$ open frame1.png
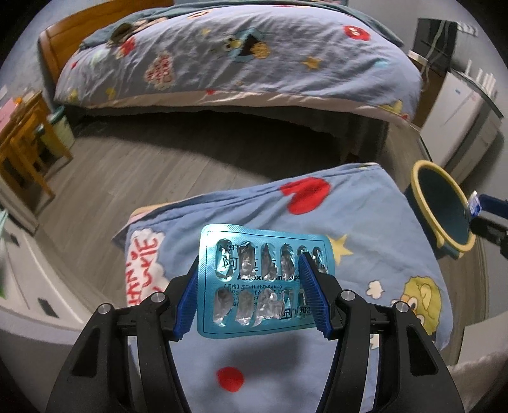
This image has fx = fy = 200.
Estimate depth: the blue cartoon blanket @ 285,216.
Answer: 293 mm
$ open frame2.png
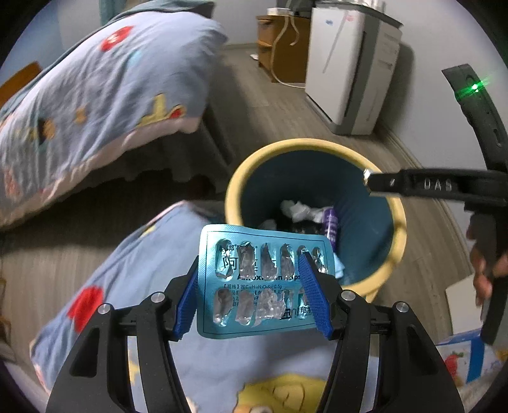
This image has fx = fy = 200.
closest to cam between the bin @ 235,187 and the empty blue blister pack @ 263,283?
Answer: The empty blue blister pack
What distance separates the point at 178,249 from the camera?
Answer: 234 mm
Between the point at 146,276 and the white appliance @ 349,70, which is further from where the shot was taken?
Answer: The white appliance @ 349,70
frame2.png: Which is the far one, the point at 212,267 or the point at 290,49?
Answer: The point at 290,49
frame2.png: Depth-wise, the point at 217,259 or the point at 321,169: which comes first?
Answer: The point at 217,259
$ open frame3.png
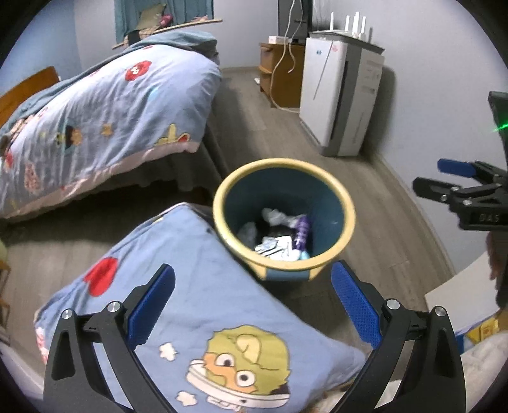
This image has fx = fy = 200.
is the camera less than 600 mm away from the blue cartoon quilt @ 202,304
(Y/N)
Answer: Y
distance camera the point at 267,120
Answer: 1153 mm
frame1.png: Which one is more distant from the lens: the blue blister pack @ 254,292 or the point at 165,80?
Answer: The point at 165,80
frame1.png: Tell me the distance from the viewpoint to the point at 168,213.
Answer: 281 mm
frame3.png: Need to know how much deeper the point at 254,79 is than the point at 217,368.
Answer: 1707 mm
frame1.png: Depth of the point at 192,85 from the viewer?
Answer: 531 mm
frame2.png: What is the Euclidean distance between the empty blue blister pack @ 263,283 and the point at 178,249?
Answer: 163 mm
